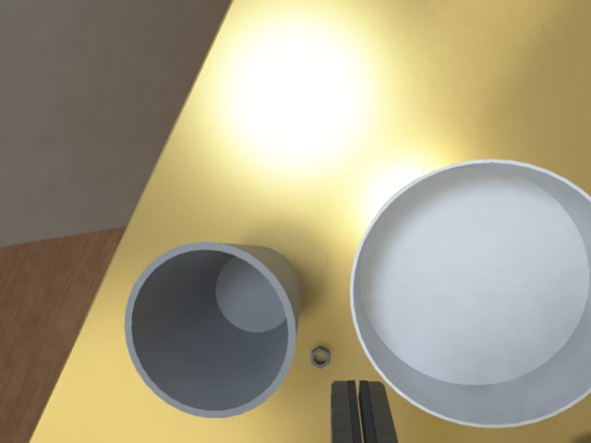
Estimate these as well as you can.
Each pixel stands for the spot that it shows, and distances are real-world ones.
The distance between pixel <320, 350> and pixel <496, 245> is 10.2 centimetres.
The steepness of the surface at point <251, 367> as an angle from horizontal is 82°.
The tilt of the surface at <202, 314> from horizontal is 82°.
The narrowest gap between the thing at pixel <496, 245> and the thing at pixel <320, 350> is 2.6 centimetres.
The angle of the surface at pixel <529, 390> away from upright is 1°.
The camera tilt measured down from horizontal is 79°.
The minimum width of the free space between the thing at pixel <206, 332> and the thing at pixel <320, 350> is 1.8 centimetres.
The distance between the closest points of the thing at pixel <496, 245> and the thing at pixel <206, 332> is 2.3 centimetres.
